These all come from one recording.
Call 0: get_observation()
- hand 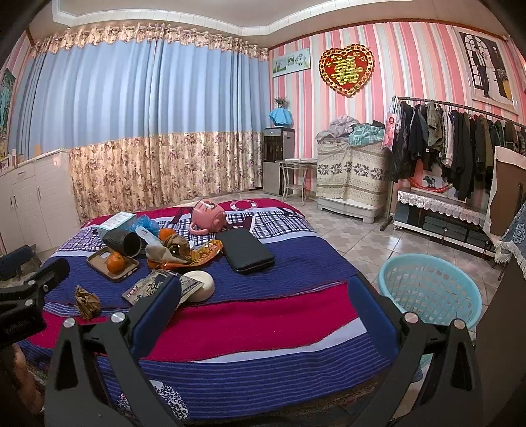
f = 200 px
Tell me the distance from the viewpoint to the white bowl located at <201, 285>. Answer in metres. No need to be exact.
About 0.3m from the camera.
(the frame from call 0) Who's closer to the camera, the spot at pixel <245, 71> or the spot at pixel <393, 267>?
The spot at pixel <393, 267>, it seems.
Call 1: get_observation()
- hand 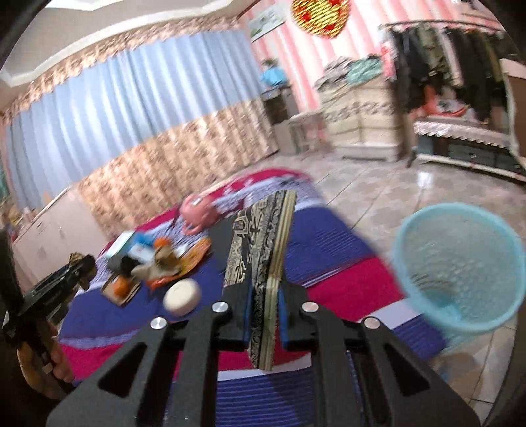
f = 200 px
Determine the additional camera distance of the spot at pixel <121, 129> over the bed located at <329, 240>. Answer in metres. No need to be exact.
1.5m, approximately.
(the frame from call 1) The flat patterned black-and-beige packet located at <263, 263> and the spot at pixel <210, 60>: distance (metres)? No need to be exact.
3.1m
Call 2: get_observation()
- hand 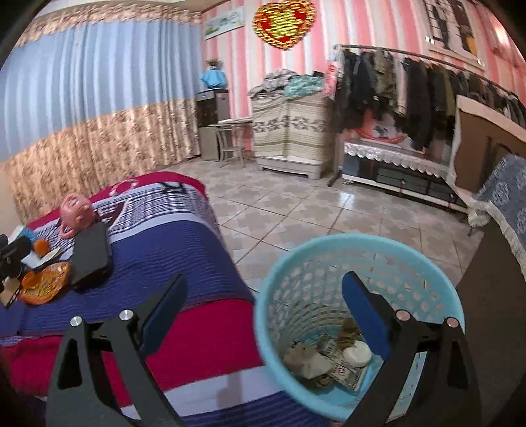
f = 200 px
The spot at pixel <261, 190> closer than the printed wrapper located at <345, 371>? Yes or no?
No.
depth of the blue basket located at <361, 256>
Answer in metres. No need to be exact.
It's 0.3m away.
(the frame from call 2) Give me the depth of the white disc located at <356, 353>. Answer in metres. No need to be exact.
0.3m, roughly.
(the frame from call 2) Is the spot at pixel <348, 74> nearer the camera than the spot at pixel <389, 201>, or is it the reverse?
Closer: the spot at pixel <348, 74>
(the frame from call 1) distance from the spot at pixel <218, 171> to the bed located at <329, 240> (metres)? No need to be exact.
Best guess: 2.6m.
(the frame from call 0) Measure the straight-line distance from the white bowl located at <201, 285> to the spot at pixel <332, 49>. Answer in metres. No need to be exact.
I'd say 3.1m.
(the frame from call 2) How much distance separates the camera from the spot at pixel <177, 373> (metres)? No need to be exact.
Estimated at 0.1m.
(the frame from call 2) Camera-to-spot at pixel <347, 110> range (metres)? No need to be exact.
Roughly 1.4m.
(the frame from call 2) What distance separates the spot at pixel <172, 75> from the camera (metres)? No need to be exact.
I'd estimate 2.1m.
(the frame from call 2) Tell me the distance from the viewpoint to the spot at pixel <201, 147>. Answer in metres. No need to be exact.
2.8m, roughly.
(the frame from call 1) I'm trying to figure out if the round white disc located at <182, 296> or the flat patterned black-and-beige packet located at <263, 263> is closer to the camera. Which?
It looks like the flat patterned black-and-beige packet is nearer.
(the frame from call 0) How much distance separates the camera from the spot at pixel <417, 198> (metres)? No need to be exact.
Close to 1.5m.
